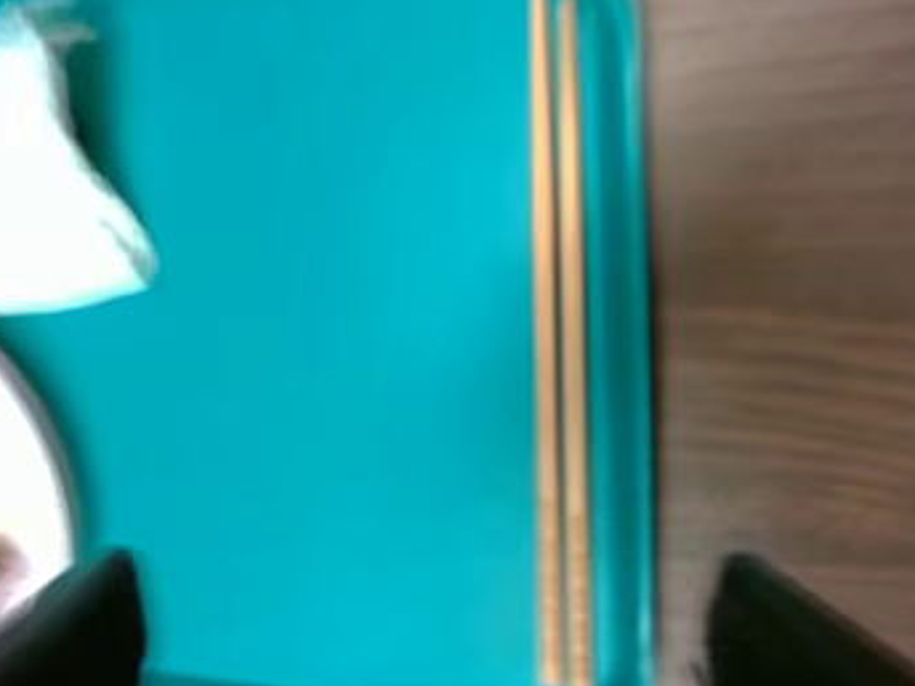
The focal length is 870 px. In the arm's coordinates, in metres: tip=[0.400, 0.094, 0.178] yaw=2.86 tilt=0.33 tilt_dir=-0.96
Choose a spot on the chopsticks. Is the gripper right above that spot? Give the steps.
Chopsticks: at (562, 312)
Going straight down, the gripper lands at: (580, 263)
Offset right in the picture: about -0.006 m
Offset up in the picture: about -0.016 m
Picture right, in the arm's axes = (cos(yaw), sin(yaw)) = (cos(2.86), sin(2.86)) = (-0.961, 0.278)
Picture up, in the arm's axes = (-sin(yaw), cos(yaw)) = (-0.278, -0.961)
Move = offset right * picture right + offset up * picture up = -0.006 * (-0.961, 0.278) + (-0.016) * (-0.278, -0.961) = (0.010, 0.014) m
Goal = tip + move = (0.400, 0.094) + (0.010, 0.014) = (0.410, 0.108) m
Length of the move = sqrt(0.010^2 + 0.014^2) = 0.017 m
Lined up (within 0.02 m)? 0.017 < 0.02, so yes
